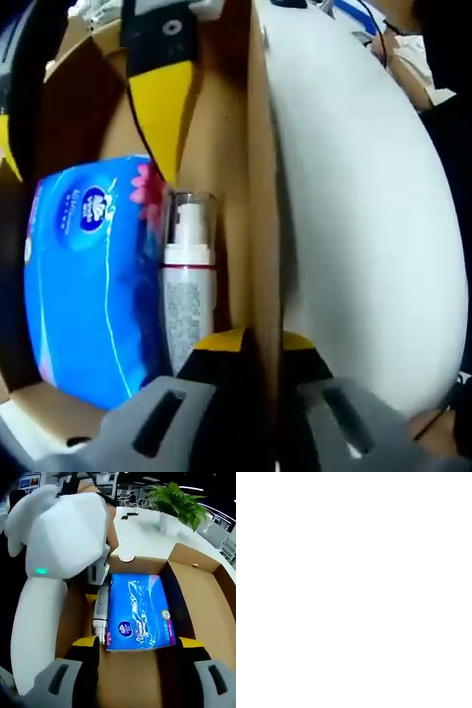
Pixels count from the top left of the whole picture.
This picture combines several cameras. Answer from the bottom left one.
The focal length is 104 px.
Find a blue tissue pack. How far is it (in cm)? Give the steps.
Pixel: (138, 612)
Opposite edges: (108, 612), (169, 612)
Apparent size = 169 - 108 = 61 px
Real size ≈ 9.2 cm
Depth = focal length × real size / apparent size = 104 × 9.2 / 61 = 15.7 cm
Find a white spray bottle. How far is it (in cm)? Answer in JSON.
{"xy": [100, 607], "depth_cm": 17.1}
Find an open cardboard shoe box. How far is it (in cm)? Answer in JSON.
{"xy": [131, 563], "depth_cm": 17.9}
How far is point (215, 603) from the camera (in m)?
0.14
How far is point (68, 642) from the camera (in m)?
0.10
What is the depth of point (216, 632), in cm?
10.8
